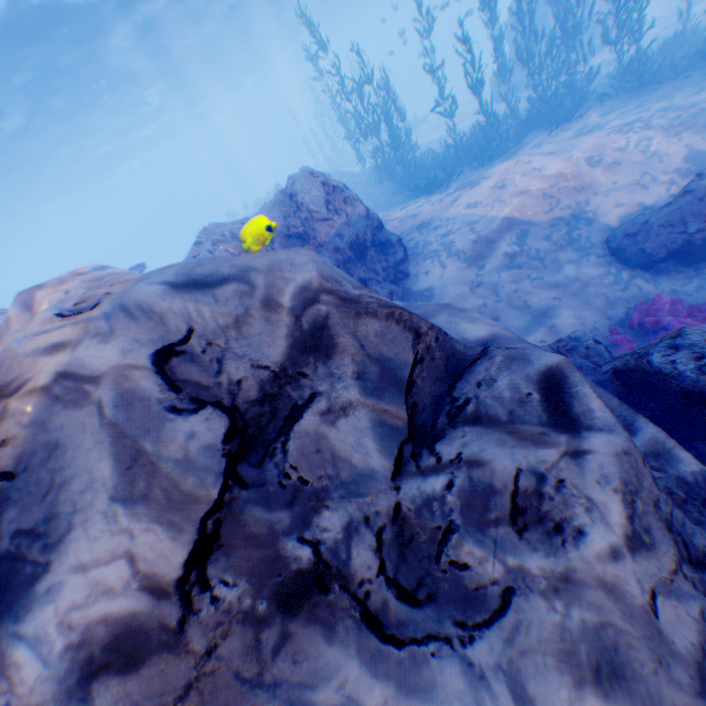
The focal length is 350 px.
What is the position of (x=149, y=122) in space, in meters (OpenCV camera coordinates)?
(-20.65, -23.33, 35.81)

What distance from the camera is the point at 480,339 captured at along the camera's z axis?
15.3 ft

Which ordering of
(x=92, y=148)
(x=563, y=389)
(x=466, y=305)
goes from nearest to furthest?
(x=563, y=389)
(x=466, y=305)
(x=92, y=148)

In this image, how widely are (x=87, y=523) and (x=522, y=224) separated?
30.7ft

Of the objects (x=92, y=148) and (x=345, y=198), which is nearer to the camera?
(x=345, y=198)

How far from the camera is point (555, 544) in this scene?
1.81 meters

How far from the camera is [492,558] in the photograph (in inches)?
71.4

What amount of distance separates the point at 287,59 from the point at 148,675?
5981cm

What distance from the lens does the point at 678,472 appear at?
279 centimetres

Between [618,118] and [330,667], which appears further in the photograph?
[618,118]

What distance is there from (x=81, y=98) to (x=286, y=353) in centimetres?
3096

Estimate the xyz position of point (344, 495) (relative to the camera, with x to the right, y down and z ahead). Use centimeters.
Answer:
(-5, 80, 199)

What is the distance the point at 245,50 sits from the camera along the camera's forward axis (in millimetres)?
32750

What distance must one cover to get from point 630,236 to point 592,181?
7.36ft

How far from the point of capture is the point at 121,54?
67.3ft

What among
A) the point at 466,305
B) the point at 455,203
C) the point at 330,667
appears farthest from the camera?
the point at 455,203

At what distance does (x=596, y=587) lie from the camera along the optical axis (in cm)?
169

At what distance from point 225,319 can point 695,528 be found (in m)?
3.30

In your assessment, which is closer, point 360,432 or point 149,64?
point 360,432

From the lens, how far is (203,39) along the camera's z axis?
25.2m

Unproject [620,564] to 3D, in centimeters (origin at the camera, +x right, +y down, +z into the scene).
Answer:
(134, 106, 177)

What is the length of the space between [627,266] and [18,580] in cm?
949

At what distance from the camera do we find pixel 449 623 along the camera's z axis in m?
1.73
